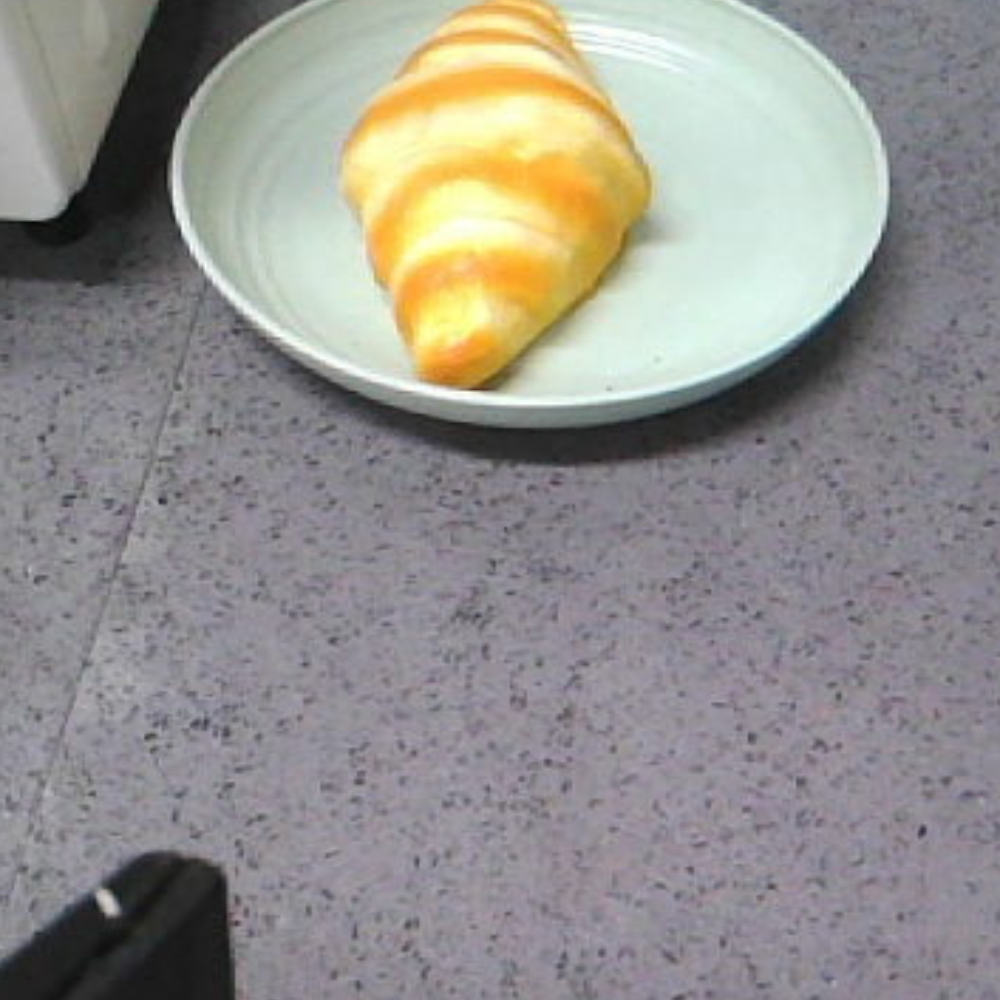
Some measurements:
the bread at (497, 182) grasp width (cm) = 8
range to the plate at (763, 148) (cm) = 42
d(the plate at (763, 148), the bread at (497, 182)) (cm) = 10
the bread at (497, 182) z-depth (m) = 0.36
